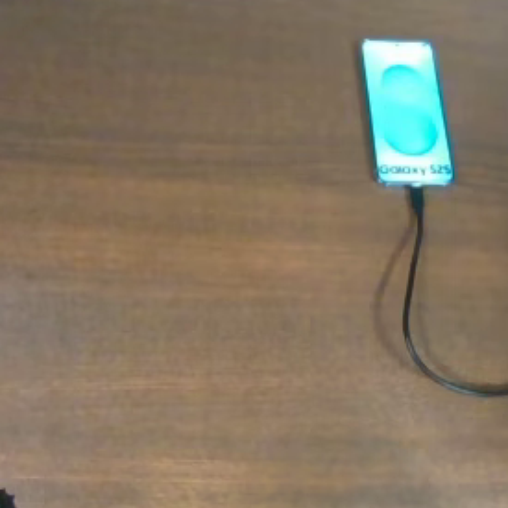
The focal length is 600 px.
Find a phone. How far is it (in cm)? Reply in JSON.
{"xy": [411, 139], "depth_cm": 52.5}
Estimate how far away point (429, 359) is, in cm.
47.6
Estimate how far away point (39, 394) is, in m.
0.419
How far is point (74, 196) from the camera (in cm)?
46.4
